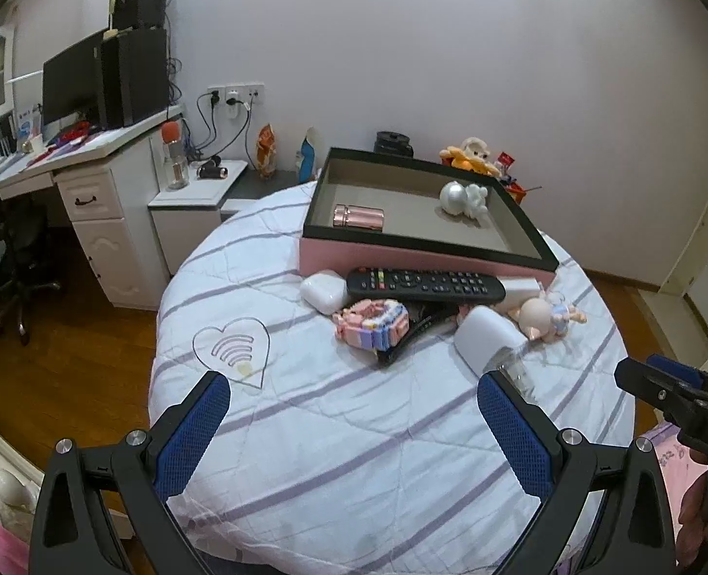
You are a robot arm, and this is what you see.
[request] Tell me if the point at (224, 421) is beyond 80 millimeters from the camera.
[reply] Yes
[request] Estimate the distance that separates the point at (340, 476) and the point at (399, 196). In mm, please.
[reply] About 391 millimeters
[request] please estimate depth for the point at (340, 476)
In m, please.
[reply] About 0.164 meters
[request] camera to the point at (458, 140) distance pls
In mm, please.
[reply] About 1124 millimeters
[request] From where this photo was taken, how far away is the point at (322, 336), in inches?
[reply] About 9.7 inches
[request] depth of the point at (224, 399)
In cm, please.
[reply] About 10.1 centimeters
